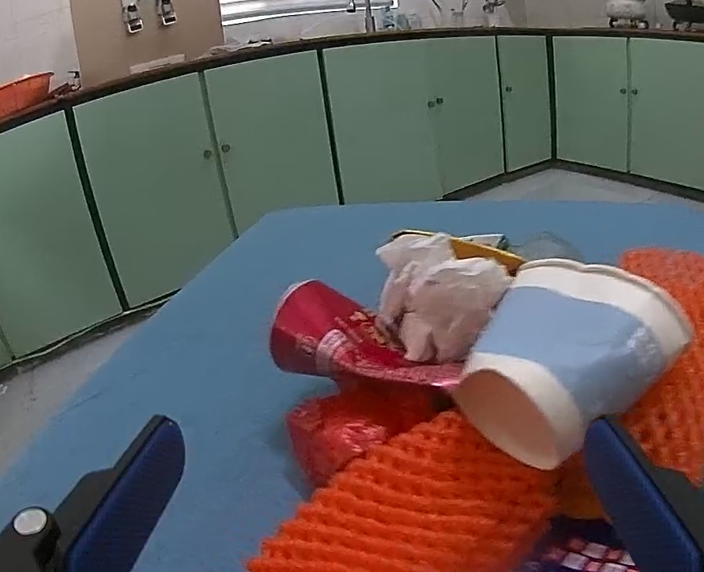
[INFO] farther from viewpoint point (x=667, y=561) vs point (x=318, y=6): point (x=318, y=6)
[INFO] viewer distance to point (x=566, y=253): 30.2cm
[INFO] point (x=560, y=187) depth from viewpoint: 219.1cm
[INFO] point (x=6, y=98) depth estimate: 106.3cm
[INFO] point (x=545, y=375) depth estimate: 15.0cm
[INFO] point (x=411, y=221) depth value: 55.0cm
